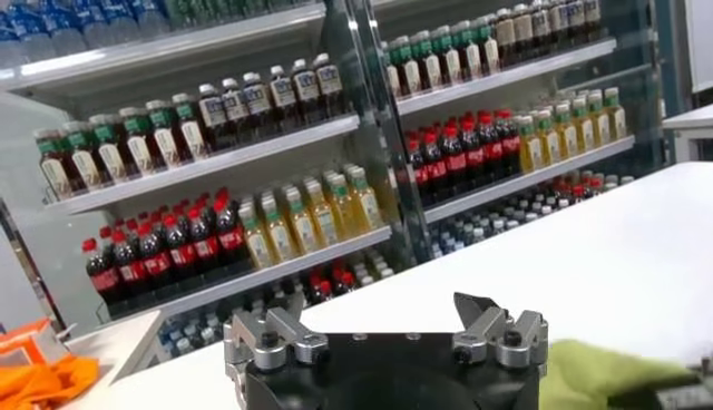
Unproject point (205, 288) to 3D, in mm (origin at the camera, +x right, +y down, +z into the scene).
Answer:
(-452, 232, 1066)

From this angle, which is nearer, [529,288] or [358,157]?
[529,288]

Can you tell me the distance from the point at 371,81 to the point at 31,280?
3.200 ft

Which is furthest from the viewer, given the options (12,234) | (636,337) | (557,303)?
(12,234)

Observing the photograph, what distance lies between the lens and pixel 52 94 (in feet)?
3.44

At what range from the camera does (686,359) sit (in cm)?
32.8

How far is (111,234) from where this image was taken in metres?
1.04

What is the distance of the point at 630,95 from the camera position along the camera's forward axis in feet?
4.29

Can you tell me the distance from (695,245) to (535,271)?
207 mm

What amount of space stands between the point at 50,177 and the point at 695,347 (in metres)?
1.30

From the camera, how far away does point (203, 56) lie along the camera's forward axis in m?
1.11

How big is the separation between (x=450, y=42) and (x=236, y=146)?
2.467 ft

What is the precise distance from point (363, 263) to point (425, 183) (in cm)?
36.9

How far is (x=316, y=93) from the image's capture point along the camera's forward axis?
43.30 inches

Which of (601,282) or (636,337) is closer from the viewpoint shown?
(636,337)

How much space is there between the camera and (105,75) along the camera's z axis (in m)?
1.04

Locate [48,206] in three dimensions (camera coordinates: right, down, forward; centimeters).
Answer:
(-83.8, -0.5, 97.3)

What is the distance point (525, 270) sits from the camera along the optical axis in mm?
555

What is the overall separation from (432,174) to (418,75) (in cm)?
32.0

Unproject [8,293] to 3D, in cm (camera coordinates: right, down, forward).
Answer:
(-131.5, 31.8, 135.7)

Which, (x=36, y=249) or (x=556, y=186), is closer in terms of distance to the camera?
(x=36, y=249)

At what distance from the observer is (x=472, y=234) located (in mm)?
1279

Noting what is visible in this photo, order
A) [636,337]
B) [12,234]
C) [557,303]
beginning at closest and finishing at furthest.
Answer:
1. [636,337]
2. [557,303]
3. [12,234]
